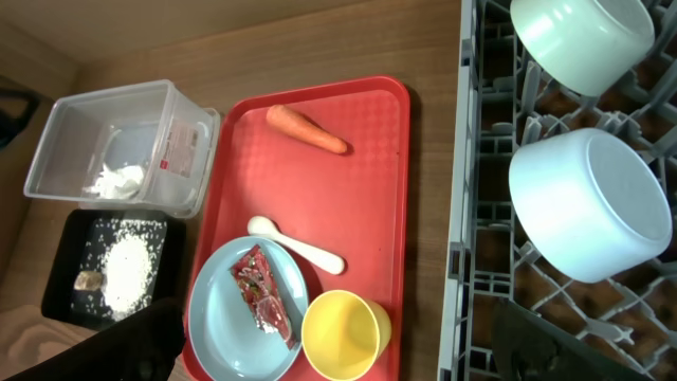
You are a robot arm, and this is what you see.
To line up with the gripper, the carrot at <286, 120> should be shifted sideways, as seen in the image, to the right.
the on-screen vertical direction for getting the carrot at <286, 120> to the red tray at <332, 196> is down
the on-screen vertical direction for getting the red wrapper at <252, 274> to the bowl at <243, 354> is down
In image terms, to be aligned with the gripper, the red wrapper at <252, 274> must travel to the right.
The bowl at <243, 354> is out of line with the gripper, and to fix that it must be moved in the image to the right.
